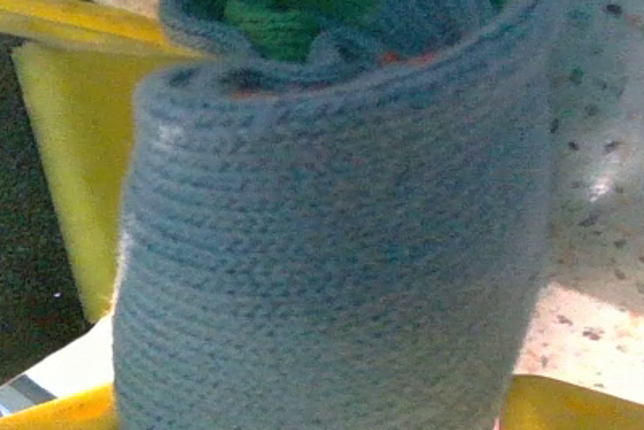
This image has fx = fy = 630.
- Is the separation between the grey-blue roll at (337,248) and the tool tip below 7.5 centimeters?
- Yes
